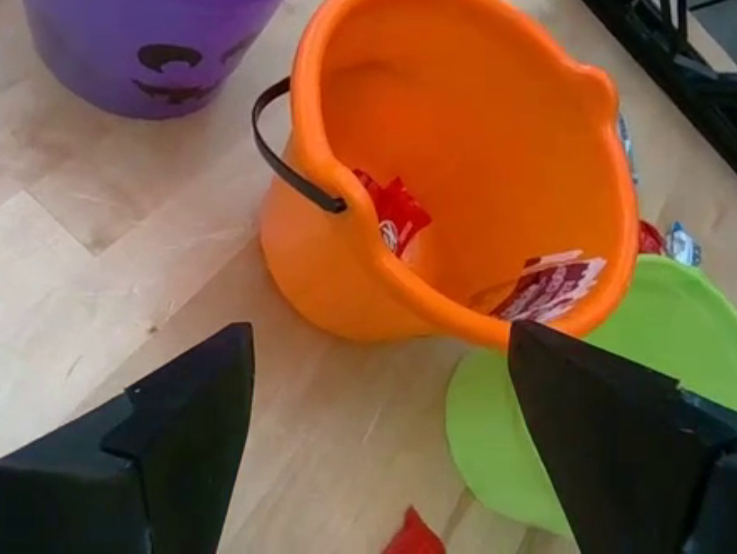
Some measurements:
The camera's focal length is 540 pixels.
**Question:** Please report the left/right offset of the orange bucket at (459,172) from the gripper. [inches]
**Answer:** Estimate: 2.6in to the right.

**Question:** From the camera, how far is the orange bucket at (459,172) in inches?
**Answer:** The depth is 12.5in.

